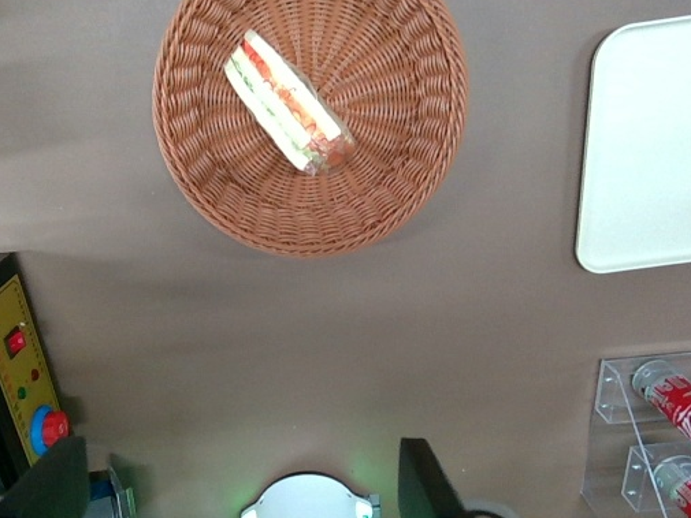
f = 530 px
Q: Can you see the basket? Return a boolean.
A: True
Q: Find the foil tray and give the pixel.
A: The camera can't see the foil tray from here.
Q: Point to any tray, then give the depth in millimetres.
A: (x=654, y=148), 564 millimeters
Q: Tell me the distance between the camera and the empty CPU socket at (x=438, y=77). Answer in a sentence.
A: I can't spot any empty CPU socket.
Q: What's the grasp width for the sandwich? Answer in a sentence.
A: I'd estimate 55 millimeters.
